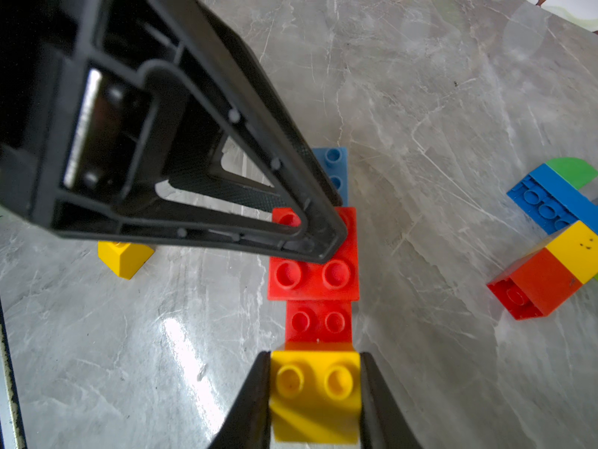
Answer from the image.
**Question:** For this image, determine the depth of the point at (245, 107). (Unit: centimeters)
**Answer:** It's roughly 6.2 centimeters from the lens.

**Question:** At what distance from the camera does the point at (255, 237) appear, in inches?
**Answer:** Looks like 3.3 inches.

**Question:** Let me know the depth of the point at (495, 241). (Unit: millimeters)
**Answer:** Around 214 millimeters.

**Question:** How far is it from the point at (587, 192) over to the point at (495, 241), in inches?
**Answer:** It's about 4.2 inches.

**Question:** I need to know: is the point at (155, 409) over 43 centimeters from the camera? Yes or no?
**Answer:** no

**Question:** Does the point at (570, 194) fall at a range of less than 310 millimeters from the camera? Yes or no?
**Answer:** yes

